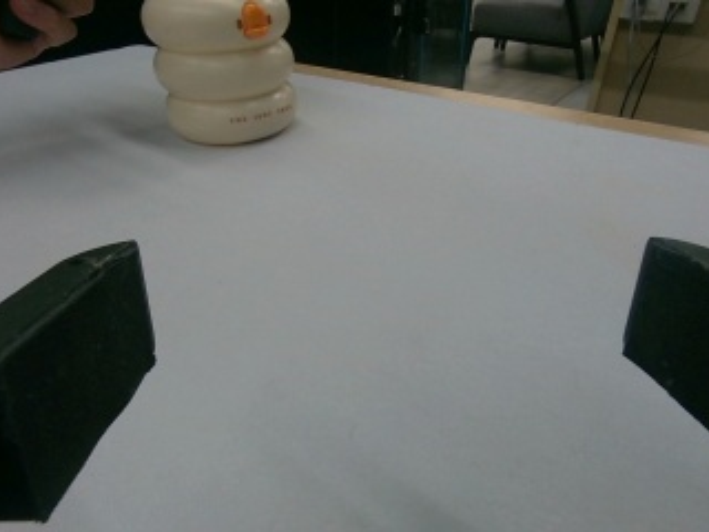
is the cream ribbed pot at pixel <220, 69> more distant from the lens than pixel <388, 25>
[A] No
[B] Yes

A

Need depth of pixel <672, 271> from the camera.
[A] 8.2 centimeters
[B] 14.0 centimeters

A

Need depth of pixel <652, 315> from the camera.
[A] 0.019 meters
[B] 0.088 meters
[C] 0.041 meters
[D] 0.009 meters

B

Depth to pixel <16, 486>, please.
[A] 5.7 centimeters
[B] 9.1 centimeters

A

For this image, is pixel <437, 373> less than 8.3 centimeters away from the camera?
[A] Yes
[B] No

B

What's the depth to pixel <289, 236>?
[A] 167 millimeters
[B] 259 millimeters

B

